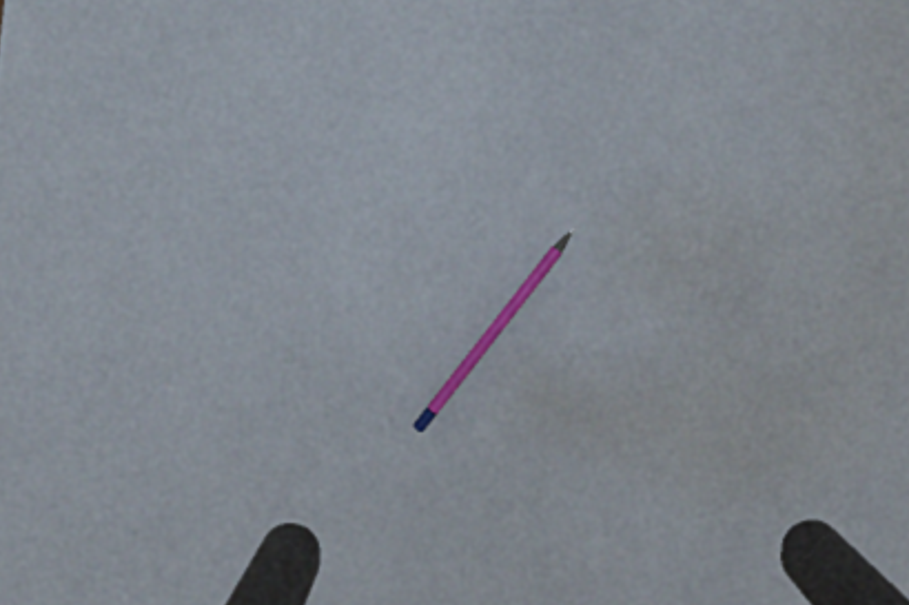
Only counting the approach direction, the pen is forward of the fingertip plane by 27.6cm.
The three-part move needed to put the fingertips on the spot at pixel (905, 566) is 23.8cm to the right, 14.9cm down and 28.4cm forward.
Moving straight along its axis, the tool tip reaches the level of the spot at pixel (726, 207) after 28.5cm.
The gap from the gripper tips to the spot at pixel (182, 315) is around 33.1cm.
Before approaching the spot at pixel (726, 207), the arm must first move 12.4cm to the right and 5.8cm up.
Relative to the jaws, the side-to-side position of the pen is 0.4cm to the left.
